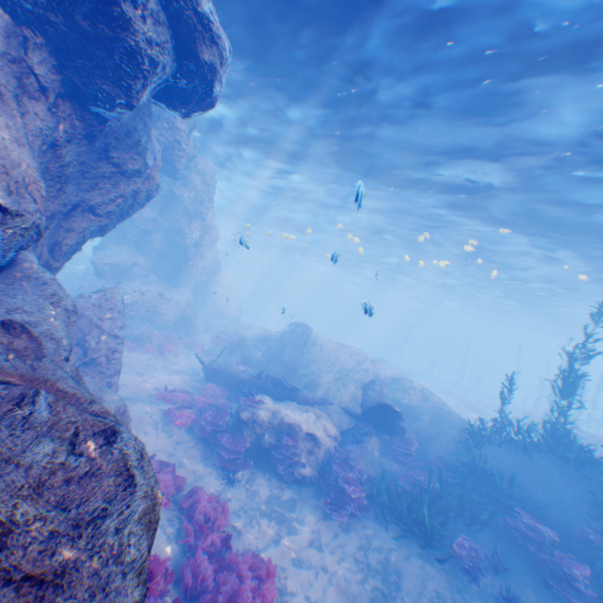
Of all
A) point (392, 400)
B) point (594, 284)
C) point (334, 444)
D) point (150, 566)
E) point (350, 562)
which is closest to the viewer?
point (150, 566)

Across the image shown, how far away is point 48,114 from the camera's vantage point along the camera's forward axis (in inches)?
231

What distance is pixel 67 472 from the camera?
2.86 m

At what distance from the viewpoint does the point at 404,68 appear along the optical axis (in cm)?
926

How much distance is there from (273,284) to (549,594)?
5979cm

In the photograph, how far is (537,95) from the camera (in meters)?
8.86

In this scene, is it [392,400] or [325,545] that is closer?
[325,545]

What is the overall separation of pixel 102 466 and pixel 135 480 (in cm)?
35

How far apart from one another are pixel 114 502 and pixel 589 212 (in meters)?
19.4

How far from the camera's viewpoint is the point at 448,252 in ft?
81.3

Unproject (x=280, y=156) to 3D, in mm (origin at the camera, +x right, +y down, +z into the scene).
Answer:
(-1205, -8222, 17141)

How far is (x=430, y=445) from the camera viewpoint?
1332 centimetres

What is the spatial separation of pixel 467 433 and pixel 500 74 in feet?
41.8

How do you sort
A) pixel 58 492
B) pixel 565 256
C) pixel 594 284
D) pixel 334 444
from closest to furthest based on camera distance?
pixel 58 492 < pixel 334 444 < pixel 565 256 < pixel 594 284

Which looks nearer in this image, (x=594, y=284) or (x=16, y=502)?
(x=16, y=502)

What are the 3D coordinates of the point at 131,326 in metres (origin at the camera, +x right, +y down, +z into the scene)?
(-10.21, 1.50, 18.09)

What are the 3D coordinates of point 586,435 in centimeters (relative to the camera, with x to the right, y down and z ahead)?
(2006, 945, 2122)

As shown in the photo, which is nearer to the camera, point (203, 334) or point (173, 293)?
point (173, 293)

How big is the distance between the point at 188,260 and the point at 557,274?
90.3ft

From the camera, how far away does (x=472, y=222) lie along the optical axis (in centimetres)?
1823

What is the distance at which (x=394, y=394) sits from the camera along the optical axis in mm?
16422

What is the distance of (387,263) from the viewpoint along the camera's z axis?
1367 inches

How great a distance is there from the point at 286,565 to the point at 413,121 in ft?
48.6
